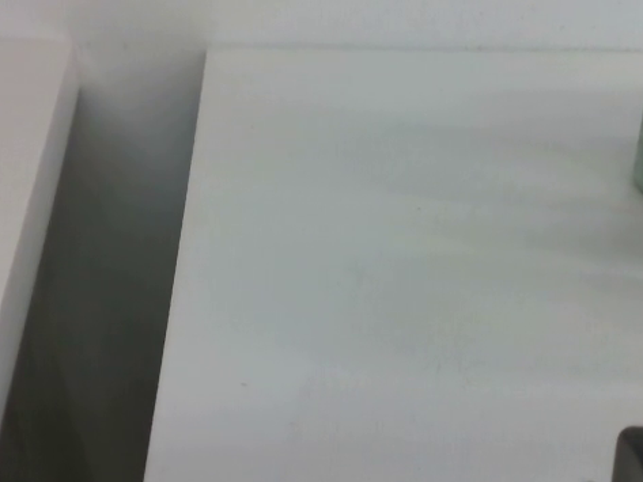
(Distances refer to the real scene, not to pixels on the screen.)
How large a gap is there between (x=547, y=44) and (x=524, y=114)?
0.346ft

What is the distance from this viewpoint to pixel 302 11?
1.860ft

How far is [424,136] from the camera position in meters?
0.484

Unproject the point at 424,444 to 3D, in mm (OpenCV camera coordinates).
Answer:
(38, 75, 299)

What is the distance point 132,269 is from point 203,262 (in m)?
0.324

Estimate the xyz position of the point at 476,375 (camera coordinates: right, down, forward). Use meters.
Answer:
(0.063, 0.055, 0.328)

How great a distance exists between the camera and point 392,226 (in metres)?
0.410

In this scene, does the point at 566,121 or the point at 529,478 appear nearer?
the point at 529,478

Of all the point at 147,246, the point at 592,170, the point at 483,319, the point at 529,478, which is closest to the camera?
the point at 529,478

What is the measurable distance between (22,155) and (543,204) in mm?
280

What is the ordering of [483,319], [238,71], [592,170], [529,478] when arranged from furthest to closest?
[238,71], [592,170], [483,319], [529,478]

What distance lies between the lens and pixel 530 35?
1.916 feet

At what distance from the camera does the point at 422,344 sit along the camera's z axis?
34.2cm

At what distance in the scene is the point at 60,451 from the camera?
720 mm

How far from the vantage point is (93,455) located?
811 millimetres

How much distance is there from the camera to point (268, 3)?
0.563 metres

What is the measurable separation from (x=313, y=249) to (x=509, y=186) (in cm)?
12.1

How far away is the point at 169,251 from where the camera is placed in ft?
2.235

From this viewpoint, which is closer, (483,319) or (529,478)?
(529,478)

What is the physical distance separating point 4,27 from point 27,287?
24.9cm

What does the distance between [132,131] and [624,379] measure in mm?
411

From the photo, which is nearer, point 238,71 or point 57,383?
point 238,71

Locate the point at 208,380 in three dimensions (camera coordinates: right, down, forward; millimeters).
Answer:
(-44, 55, 323)
